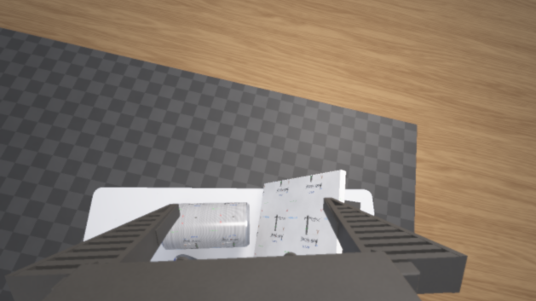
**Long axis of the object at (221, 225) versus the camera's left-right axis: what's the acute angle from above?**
about 1 deg

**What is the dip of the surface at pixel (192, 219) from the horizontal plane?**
about 12 deg

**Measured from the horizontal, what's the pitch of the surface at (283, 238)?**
about 60 deg

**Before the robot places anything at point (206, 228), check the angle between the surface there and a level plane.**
about 9 deg

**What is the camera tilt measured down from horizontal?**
about 70 deg

